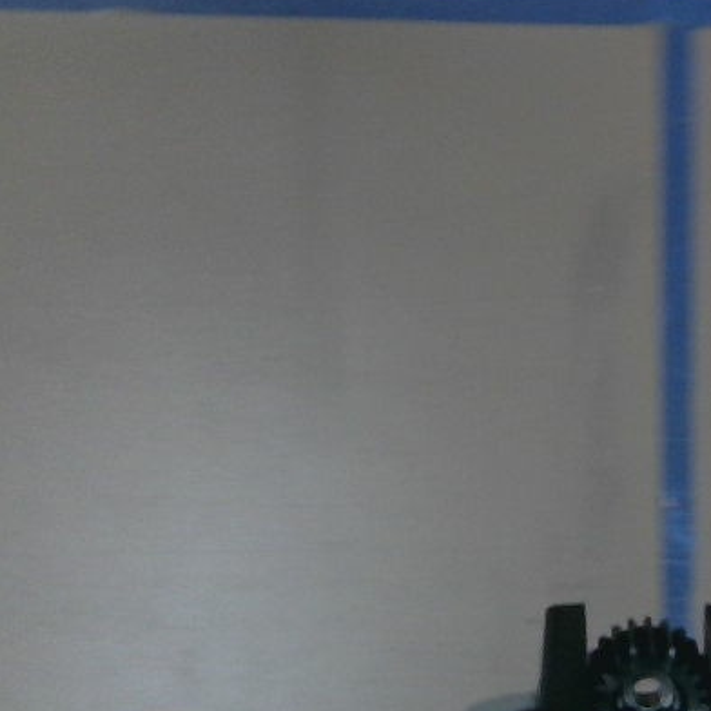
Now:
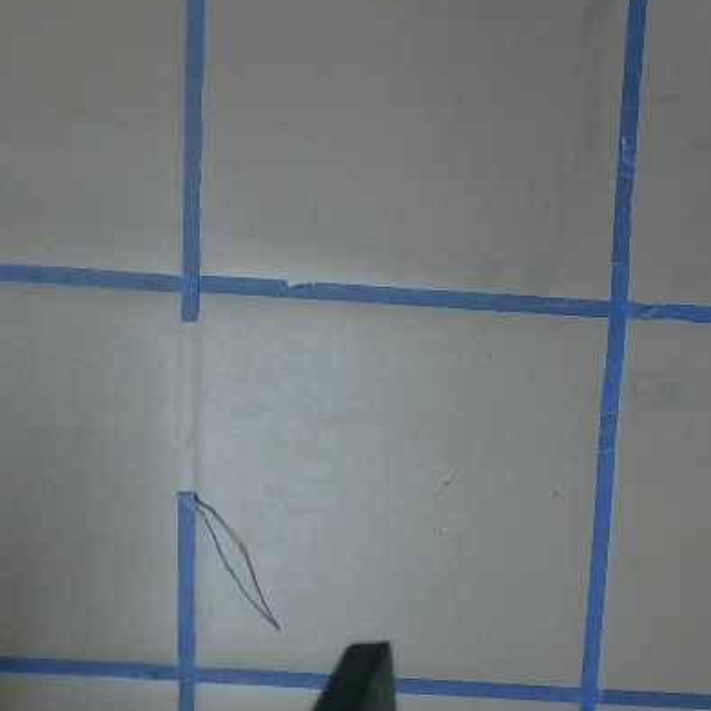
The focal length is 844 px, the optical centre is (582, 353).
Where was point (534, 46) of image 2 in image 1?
[483, 332]
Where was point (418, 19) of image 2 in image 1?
[256, 292]
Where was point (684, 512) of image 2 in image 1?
out of view
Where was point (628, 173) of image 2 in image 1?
[673, 555]
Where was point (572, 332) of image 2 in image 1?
out of view
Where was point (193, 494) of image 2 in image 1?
out of view
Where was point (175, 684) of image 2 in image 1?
out of view
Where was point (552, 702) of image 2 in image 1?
out of view
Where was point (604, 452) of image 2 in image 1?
out of view
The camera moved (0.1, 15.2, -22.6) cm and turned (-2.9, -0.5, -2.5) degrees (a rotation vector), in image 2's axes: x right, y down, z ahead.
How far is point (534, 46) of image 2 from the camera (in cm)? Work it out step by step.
Match in image 1: (483, 332)
Lens distortion: small
Corrected for the turn = (483, 332) rotated by (2.9, 0.5, 2.5) degrees = (492, 285)
Parallax in y = 285 - 46 = 239 px
Pixels from centre = 285 - 353 = -68 px
Depth = (focal length × move down - pixels from centre × move ahead) / parallax = (844 × 15.2 - (-68) × (-22.6)) / 239 = (12828.8 - 1536.8) / 239 = 11292 / 239 = 47.2 cm
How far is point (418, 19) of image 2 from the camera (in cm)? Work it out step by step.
Match in image 1: (256, 292)
Lens distortion: small
Corrected for the turn = (256, 292) rotated by (2.9, 0.5, 2.5) degrees = (267, 235)
Parallax in y = 235 - 19 = 216 px
Pixels from centre = 235 - 353 = -118 px
Depth = (focal length × move down - pixels from centre × move ahead) / parallax = (844 × 15.2 - (-118) × (-22.6)) / 216 = (12828.8 - 2666.8) / 216 = 10162 / 216 = 47.0 cm
